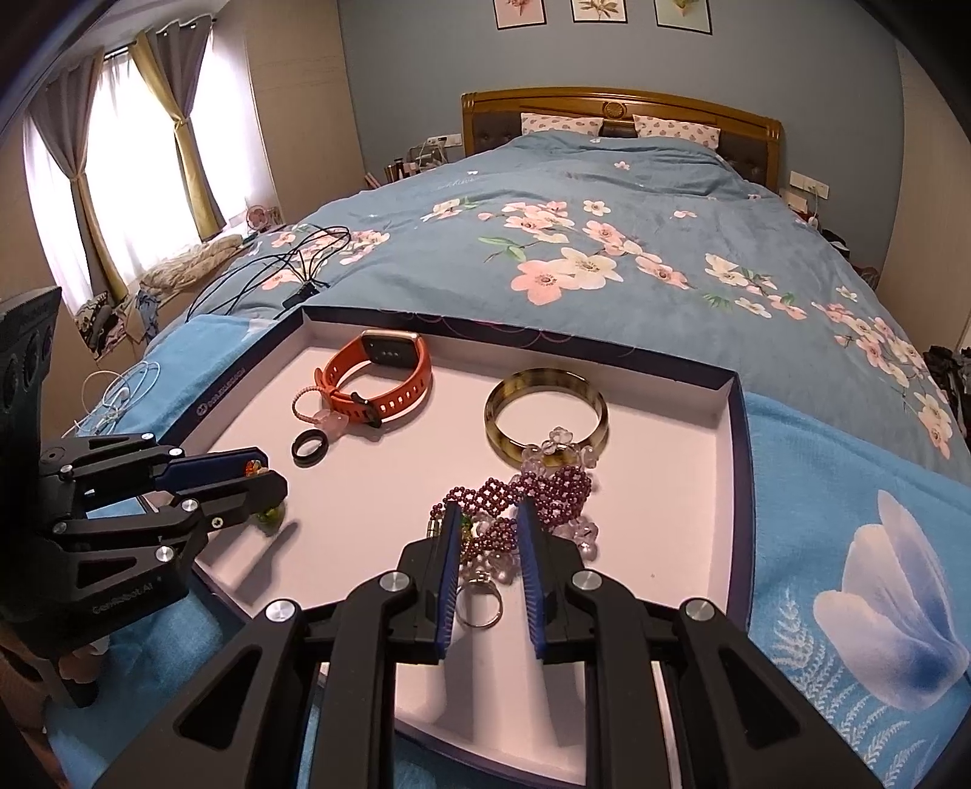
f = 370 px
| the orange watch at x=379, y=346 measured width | 6.5 cm |
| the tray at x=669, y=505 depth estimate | 14.8 cm |
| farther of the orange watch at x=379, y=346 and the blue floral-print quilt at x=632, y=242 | the blue floral-print quilt |
